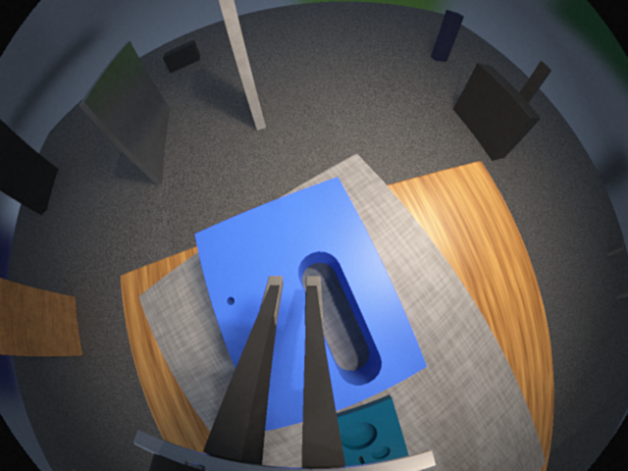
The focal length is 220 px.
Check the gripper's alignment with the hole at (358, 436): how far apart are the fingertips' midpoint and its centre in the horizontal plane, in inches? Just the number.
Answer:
6
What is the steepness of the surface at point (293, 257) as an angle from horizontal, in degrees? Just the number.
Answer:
0
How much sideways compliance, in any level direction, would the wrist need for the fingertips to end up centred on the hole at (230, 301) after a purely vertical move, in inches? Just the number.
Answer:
2
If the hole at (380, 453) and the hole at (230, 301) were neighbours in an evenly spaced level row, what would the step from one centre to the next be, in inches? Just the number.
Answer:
8
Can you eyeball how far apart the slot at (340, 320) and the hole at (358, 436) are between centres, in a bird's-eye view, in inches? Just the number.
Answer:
5
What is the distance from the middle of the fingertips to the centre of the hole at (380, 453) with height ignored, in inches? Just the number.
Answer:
8
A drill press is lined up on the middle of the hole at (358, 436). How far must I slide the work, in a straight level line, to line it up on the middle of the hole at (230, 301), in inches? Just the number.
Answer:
7
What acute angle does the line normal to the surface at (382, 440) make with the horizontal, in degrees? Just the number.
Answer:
89
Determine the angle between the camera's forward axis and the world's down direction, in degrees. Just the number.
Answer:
18
